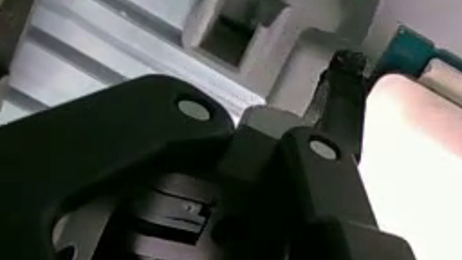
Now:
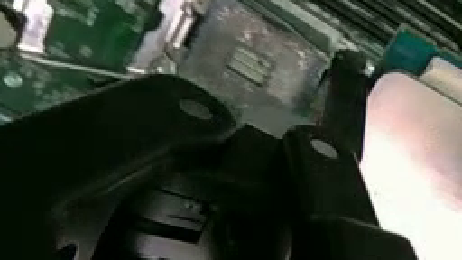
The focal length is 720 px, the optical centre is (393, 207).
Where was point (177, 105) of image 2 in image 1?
on the gripper
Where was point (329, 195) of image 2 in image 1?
on the gripper
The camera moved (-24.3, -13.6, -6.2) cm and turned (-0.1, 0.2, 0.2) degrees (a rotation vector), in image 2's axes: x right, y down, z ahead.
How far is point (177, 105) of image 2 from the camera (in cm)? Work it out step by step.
Match in image 1: it moves with the camera, so can't triangulate
Estimated depth ≈ 10.5 cm
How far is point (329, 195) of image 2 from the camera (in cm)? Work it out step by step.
Match in image 1: it moves with the camera, so can't triangulate
Estimated depth ≈ 9.8 cm
